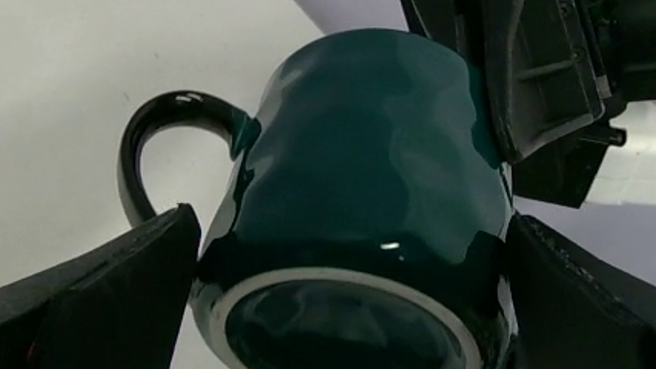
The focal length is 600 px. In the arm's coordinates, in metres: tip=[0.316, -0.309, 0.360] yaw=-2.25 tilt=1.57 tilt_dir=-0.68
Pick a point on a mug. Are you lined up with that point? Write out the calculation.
Mug: pixel (387, 140)
Going straight down, the gripper lands at: (350, 224)
Error right in the picture ≈ -0.006 m (measured parallel to the ground, though from here the point appears right of the landing spot)
Error up in the picture ≈ 0.009 m
Picture right, in the arm's axes = (cos(yaw), sin(yaw)) = (cos(-2.25), sin(-2.25)) = (-0.628, -0.778)
Picture up, in the arm's axes = (-sin(yaw), cos(yaw)) = (0.778, -0.628)
Move = error right × picture right + error up × picture up = -0.006 × (-0.628, -0.778) + 0.009 × (0.778, -0.628) = (0.011, -0.001) m
New position = tip + move = (0.316, -0.309) + (0.011, -0.001) = (0.327, -0.310) m
Distance to move = √(0.011² + (-0.001)²) = 0.011 m
Lined up (within 0.02 m)? 0.011 < 0.02, so yes
